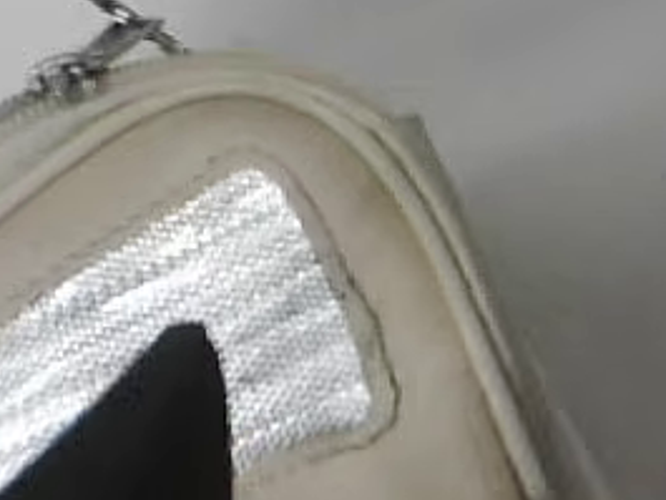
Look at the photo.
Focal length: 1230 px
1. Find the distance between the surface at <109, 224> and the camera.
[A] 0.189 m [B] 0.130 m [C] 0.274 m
A
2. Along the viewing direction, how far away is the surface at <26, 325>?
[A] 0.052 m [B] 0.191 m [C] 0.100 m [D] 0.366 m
B
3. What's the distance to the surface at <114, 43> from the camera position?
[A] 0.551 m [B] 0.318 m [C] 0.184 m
B
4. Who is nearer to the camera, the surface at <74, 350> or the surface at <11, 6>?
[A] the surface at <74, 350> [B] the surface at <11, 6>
A
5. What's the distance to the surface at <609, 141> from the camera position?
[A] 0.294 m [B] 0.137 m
A
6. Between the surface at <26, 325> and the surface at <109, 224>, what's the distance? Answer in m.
0.019 m
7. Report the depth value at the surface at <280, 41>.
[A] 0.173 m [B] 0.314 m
B
